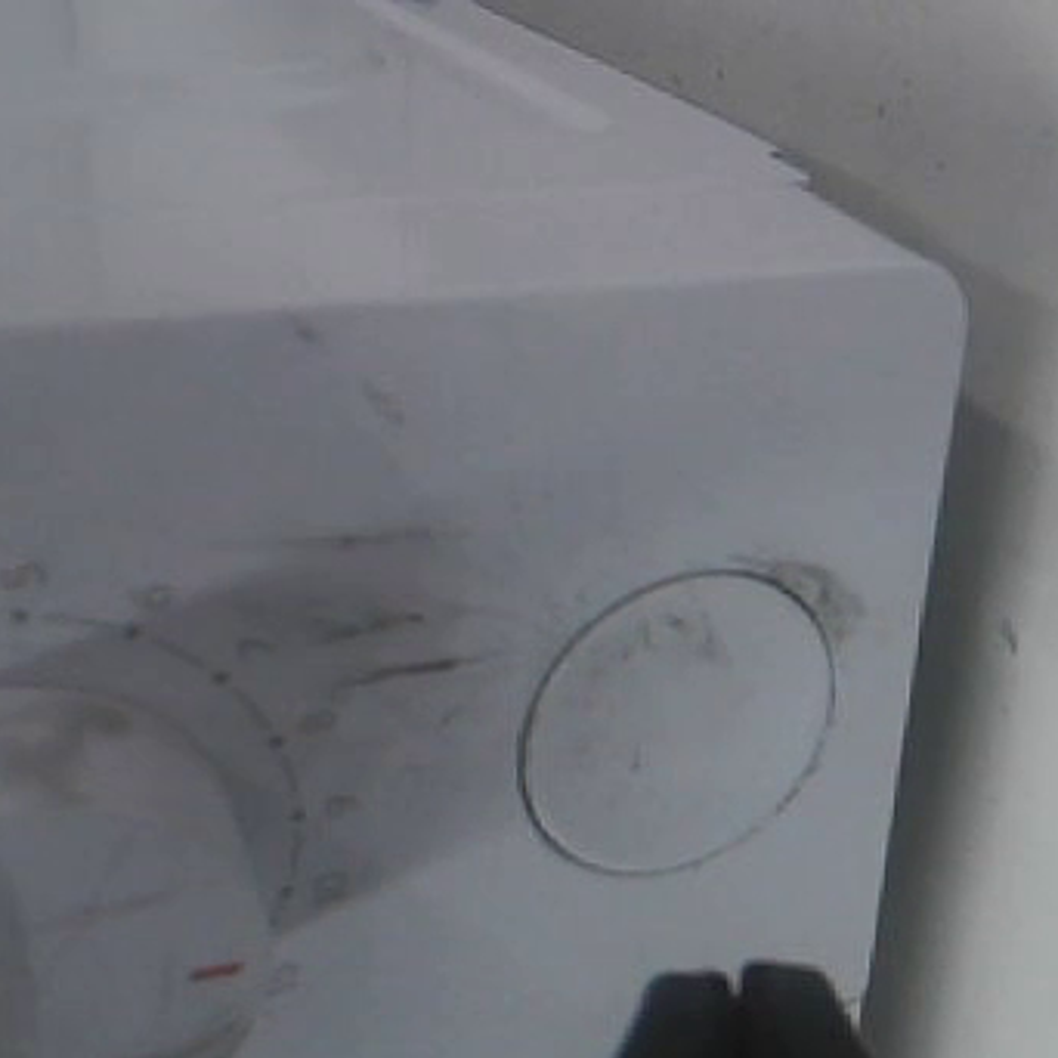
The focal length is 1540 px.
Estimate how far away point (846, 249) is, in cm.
14.8
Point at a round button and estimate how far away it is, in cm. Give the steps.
Location: (679, 719)
Opposite edges: (544, 833), (812, 614)
Size in pixels = √((812 − 544)² + (833 − 614)²) = 346 px
Actual size ≈ 3.5 cm
Distance from the camera = focal length × actual size / size in pixels = 1540 × 3.5 / 346 = 15.6 cm
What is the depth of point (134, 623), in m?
0.12
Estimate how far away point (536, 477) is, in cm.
13.6
